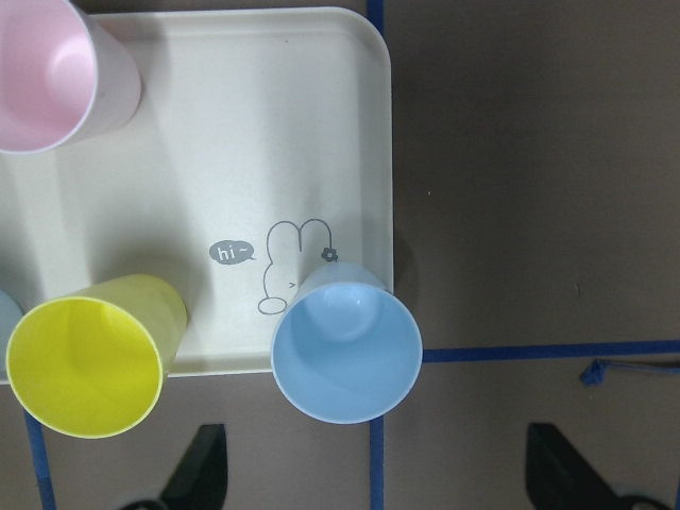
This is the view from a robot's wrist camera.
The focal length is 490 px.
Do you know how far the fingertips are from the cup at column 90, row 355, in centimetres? about 20.0 centimeters
